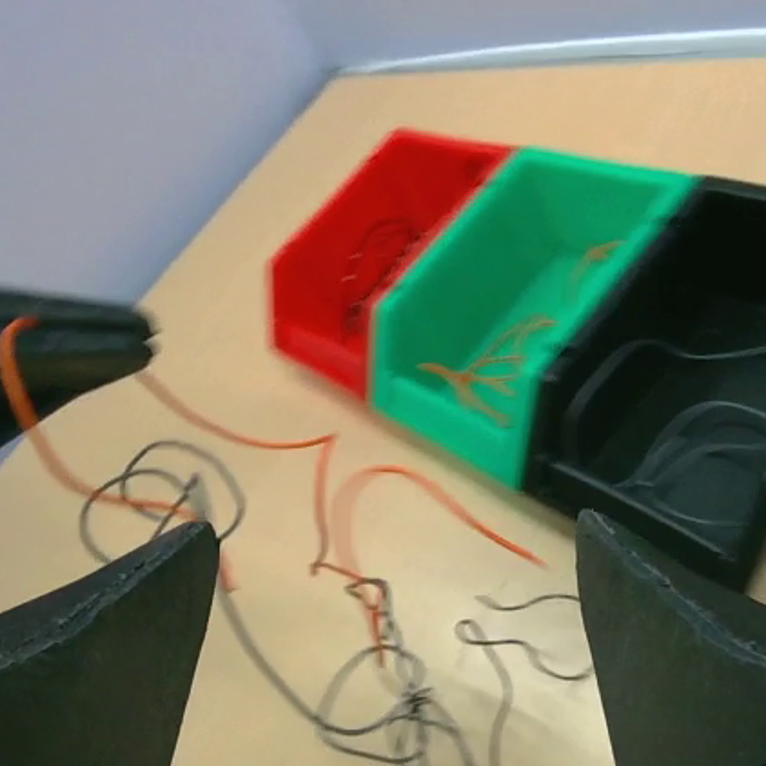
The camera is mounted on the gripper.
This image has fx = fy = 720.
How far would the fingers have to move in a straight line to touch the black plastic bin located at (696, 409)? 0.275 m from the fingertips.
